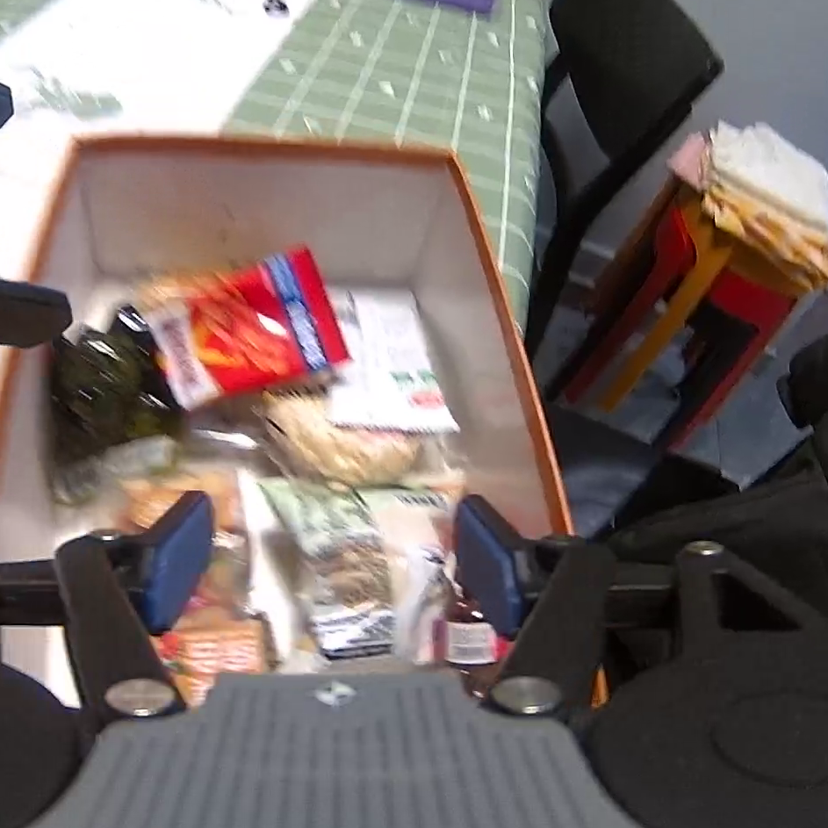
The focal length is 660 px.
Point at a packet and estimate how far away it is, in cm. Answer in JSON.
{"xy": [246, 331], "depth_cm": 32.6}
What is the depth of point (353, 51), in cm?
64.0
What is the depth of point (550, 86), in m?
0.870
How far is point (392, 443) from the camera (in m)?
0.312
